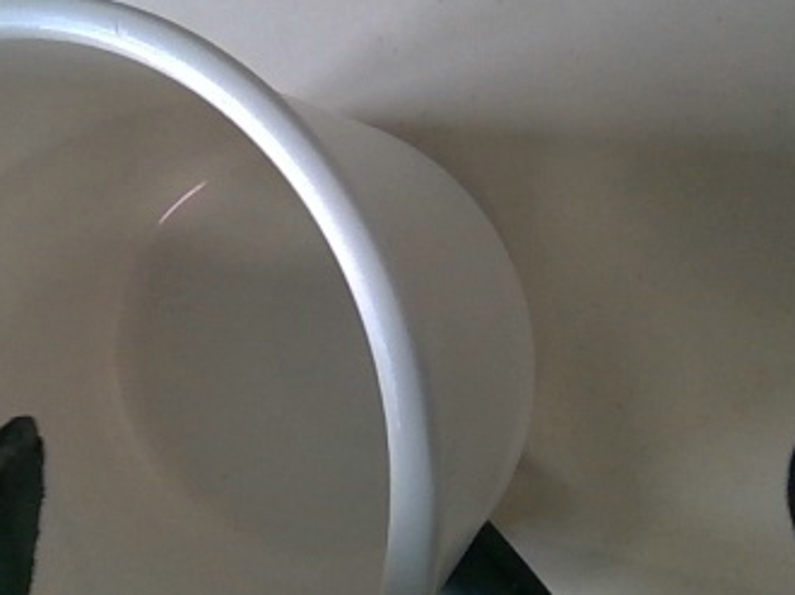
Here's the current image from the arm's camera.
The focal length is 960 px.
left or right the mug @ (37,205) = left
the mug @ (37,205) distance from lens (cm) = 15
